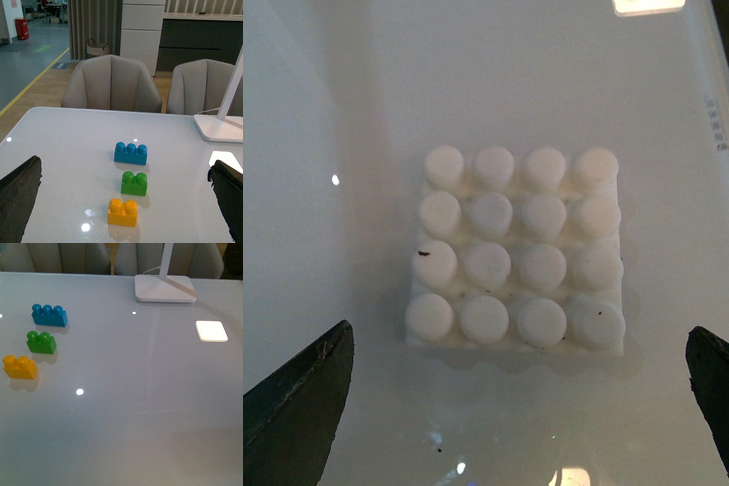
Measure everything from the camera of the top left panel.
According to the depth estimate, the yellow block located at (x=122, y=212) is seventeen inches from the camera.
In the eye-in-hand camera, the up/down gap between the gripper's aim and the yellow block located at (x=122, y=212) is twelve inches down.
